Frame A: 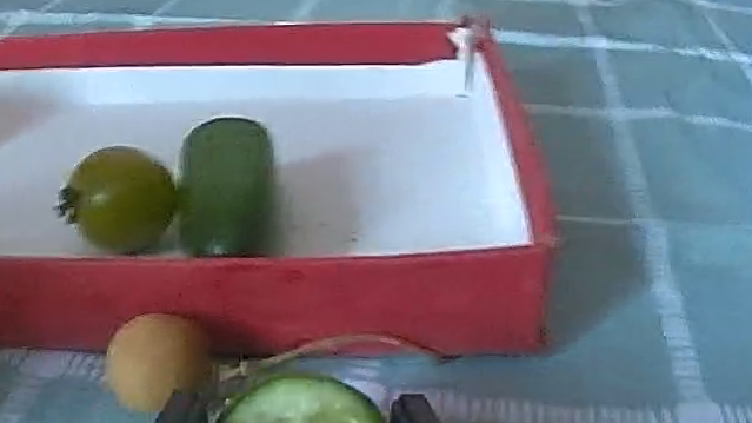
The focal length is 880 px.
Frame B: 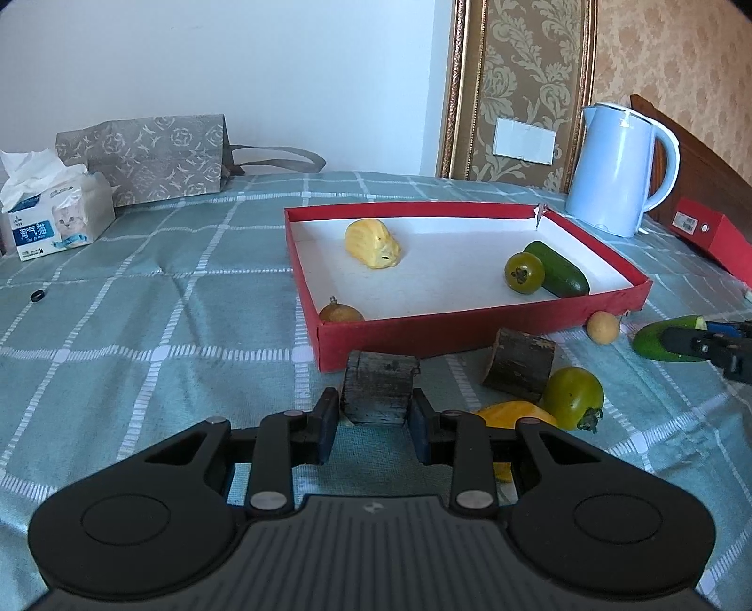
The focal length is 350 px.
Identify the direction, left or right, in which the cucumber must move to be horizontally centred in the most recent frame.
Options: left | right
left

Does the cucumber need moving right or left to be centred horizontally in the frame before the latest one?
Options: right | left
right

